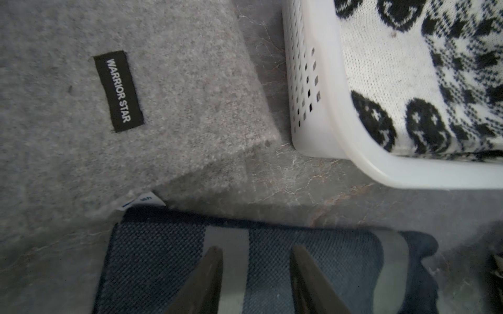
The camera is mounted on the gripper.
axial distance tip to the black tag - 2.0 inches
lens-to-blue scarf at [158, 266] distance - 4.4 inches
the black tag in-plane end effector correction - Left 3.3 inches, up 2.8 inches
left or right from the gripper to the basket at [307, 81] - Right
TCP lateral offset to the gray scarf at [177, 114] - Left 1.9 inches
the gray scarf at [177, 114] observed depth - 4.4 inches
